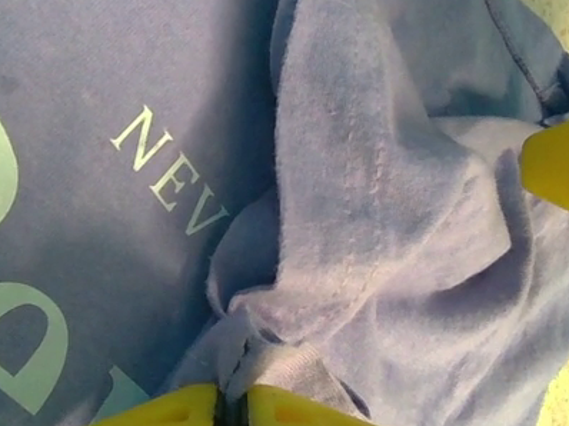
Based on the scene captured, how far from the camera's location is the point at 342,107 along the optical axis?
0.111m

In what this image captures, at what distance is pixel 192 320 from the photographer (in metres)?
0.112

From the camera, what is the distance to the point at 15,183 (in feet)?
0.281

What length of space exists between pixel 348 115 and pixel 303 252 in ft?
0.095

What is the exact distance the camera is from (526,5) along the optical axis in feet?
0.738

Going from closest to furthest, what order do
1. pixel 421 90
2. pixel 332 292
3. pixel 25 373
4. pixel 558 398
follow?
1. pixel 25 373
2. pixel 332 292
3. pixel 421 90
4. pixel 558 398

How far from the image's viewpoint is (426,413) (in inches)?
6.58

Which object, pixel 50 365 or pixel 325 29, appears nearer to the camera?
pixel 50 365

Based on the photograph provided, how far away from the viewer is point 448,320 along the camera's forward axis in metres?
0.163

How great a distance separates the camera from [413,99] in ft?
0.475

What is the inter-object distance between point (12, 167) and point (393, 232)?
0.071 meters

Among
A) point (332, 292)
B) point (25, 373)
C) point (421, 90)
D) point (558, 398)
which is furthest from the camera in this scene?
point (558, 398)

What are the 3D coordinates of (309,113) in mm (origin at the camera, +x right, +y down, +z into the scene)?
(5, -19, 108)

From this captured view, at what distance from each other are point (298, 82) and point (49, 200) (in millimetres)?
52

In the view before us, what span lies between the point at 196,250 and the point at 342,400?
4.5cm

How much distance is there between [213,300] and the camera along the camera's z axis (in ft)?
0.356

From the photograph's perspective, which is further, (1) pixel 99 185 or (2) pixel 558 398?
(2) pixel 558 398

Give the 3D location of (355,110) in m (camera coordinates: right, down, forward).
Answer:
(0.014, -0.020, 0.112)

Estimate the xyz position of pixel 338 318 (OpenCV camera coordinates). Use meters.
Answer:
(0.010, 0.021, 0.113)

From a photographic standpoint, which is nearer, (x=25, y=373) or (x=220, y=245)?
(x=25, y=373)

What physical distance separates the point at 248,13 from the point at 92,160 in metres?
0.050

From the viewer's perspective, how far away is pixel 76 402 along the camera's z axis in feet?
0.309

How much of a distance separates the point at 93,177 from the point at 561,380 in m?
0.240
